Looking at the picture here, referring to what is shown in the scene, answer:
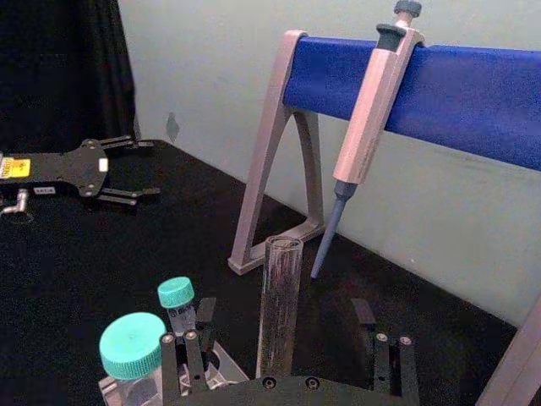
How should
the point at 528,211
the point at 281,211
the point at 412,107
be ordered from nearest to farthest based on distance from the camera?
the point at 412,107 → the point at 528,211 → the point at 281,211

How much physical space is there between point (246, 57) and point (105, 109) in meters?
0.54

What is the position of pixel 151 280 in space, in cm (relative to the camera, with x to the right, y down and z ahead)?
(-14.2, 9.4, 40.5)

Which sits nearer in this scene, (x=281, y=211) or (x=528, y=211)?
(x=528, y=211)

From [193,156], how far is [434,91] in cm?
62.2

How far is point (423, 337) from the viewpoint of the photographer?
0.34 meters

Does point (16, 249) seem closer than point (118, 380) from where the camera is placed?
No

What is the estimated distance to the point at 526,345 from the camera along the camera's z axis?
0.21m

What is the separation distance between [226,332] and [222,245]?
6.04 inches

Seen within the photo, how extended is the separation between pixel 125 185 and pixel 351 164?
514 millimetres

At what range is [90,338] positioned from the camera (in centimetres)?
32.5

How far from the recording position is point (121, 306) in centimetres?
36.4

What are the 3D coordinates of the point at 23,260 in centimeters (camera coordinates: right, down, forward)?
(-31.7, 7.5, 42.7)

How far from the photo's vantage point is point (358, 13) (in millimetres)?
390

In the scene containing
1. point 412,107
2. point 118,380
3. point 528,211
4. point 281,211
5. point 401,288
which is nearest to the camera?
point 118,380

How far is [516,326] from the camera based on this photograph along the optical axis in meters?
0.36

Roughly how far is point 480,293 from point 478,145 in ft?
0.78

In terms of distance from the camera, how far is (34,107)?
82.0 centimetres

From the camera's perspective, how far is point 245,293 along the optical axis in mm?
391

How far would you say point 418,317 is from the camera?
362 millimetres

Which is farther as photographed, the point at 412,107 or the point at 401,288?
the point at 401,288

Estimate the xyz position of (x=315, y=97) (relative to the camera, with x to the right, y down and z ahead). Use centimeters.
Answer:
(4.6, -10.2, 32.2)

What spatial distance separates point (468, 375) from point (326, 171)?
298mm
